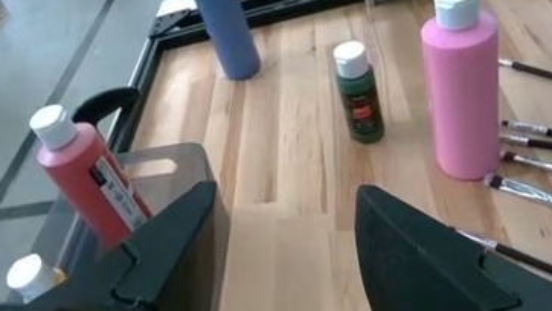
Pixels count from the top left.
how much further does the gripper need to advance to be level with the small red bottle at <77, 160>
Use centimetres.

25 centimetres

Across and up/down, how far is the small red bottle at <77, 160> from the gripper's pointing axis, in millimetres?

140 millimetres to the left, 98 millimetres down

